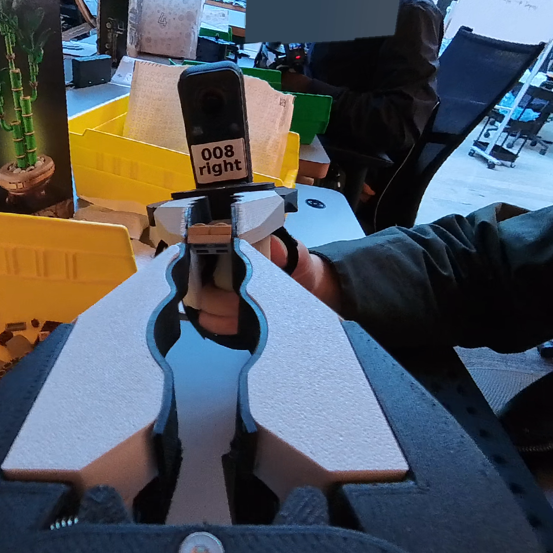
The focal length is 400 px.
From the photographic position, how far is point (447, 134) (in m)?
1.189

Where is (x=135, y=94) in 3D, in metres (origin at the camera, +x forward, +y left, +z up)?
(0.582, 0.219, 0.279)

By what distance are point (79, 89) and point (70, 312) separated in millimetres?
772

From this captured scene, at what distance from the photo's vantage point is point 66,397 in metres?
0.071

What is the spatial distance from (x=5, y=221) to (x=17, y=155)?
0.453ft

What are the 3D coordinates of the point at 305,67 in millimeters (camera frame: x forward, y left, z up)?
(1053, -65, 539)

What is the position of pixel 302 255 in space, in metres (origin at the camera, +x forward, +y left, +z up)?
(0.318, -0.017, 0.017)

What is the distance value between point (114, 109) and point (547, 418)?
2.085 feet

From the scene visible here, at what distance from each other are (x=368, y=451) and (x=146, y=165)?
0.467m

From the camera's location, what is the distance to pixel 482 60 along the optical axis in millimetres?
1220

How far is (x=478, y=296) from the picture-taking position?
1.353 feet

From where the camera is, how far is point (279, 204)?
205 millimetres

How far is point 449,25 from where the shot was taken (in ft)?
11.265

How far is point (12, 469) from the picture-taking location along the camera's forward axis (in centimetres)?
5.8

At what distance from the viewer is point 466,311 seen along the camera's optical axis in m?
0.412

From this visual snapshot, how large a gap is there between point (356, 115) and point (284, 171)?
0.435 metres

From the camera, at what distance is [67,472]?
0.059 metres
